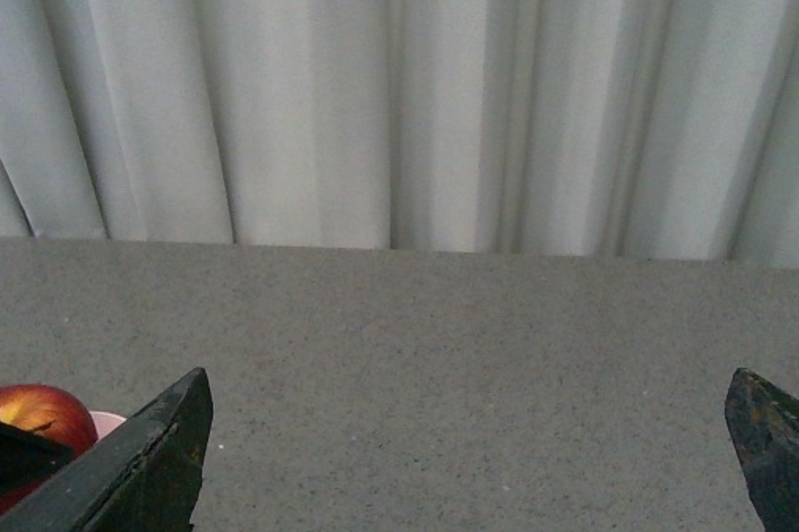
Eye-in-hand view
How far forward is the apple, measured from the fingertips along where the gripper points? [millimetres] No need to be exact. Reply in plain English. Around 177 mm to go.
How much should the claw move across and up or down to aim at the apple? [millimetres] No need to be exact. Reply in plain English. Move 209 mm left and 184 mm down.
